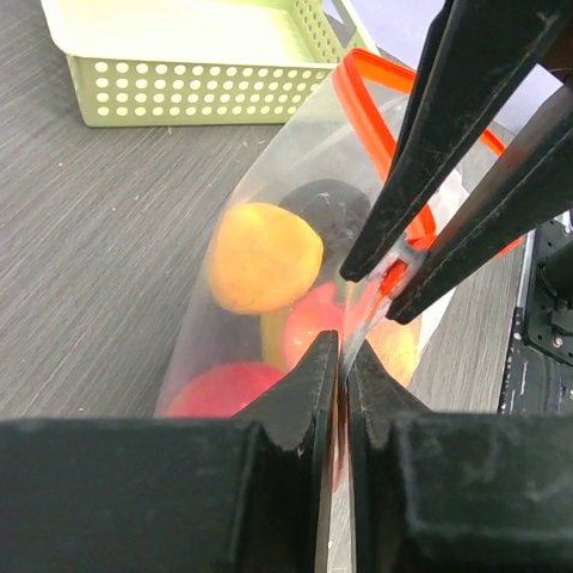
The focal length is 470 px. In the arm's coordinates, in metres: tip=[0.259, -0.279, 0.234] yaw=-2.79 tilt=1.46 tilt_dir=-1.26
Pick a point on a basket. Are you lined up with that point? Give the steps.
Basket: at (151, 62)
Going straight down, the gripper lands at: (339, 342)
Error right in the image ≈ -0.116 m
Error up in the image ≈ 0.282 m
Image right, in the arm's axes = (cos(yaw), sin(yaw)) = (cos(-2.79), sin(-2.79)) = (-0.939, -0.344)
Image up, in the arm's axes = (-sin(yaw), cos(yaw)) = (0.344, -0.939)
Move = error right * image right + error up * image up = -0.116 * (-0.939, -0.344) + 0.282 * (0.344, -0.939) = (0.206, -0.225) m
Goal = tip + move = (0.259, -0.279) + (0.206, -0.225) = (0.465, -0.504) m
Length of the move = sqrt(0.206^2 + (-0.225)^2) = 0.305 m
Lined up (within 0.02 m)? 0.305 >= 0.02, so no
